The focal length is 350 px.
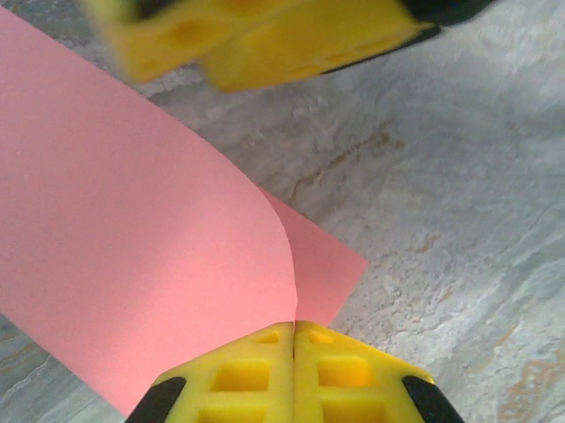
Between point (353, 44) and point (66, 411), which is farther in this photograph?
point (66, 411)

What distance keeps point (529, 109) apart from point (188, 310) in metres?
0.17

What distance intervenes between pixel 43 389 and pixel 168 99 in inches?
5.00

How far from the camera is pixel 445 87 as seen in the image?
16.0cm

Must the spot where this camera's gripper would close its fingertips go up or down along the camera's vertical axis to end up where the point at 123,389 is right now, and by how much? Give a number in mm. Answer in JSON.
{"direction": "down", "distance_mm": 32}

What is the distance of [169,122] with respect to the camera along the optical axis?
0.15 m

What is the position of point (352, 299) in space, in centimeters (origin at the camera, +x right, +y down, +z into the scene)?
(2.6, 3.5, 13.9)

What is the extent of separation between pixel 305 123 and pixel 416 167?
0.172 ft

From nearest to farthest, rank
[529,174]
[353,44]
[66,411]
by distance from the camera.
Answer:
[353,44], [66,411], [529,174]

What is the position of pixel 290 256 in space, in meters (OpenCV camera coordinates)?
(0.001, 0.018, 0.142)

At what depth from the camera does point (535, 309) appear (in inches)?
5.51

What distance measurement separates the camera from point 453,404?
0.13 m

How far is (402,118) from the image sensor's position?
15.6 centimetres

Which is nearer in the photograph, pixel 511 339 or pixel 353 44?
pixel 353 44

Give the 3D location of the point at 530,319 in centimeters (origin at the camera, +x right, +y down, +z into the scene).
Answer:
(9.9, 4.4, 13.9)

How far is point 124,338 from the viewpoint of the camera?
13.3 centimetres

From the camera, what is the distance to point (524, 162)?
0.501ft

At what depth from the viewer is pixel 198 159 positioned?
0.490 feet

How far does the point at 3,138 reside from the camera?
147 mm

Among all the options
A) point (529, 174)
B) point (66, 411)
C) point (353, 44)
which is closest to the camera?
point (353, 44)

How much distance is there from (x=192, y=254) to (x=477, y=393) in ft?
0.41

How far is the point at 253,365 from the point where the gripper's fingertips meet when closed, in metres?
0.02

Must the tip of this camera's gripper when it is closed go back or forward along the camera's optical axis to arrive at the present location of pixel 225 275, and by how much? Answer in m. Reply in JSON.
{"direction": "forward", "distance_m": 0.046}

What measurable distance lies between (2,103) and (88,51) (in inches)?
1.71

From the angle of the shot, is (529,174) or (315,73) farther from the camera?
(529,174)

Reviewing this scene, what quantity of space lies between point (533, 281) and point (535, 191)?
3.9 centimetres

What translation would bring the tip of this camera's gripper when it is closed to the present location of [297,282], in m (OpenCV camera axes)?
(0.003, -0.007, 0.047)
